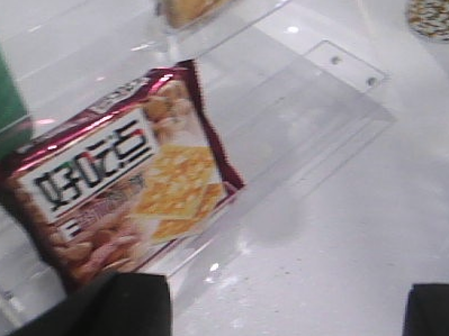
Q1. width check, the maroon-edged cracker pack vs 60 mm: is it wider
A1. yep

